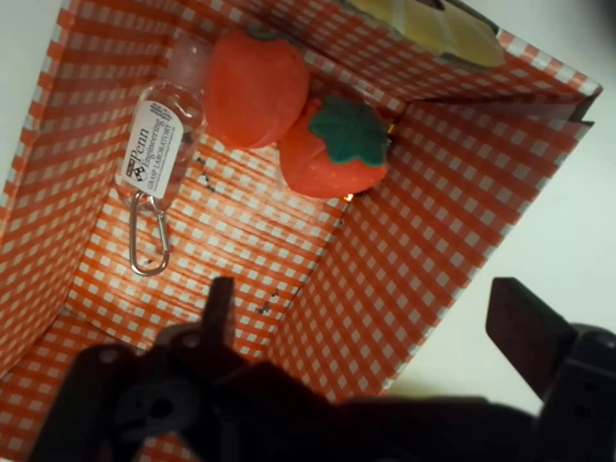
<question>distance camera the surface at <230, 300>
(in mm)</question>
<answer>137 mm</answer>
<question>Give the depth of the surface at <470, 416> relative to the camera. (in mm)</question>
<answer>95 mm</answer>
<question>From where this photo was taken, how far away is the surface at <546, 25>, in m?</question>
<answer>0.262 m</answer>
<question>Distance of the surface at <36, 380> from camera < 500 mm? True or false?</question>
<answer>true</answer>
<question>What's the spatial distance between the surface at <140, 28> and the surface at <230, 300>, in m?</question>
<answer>0.130 m</answer>
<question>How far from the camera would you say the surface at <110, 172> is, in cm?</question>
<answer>24.8 cm</answer>
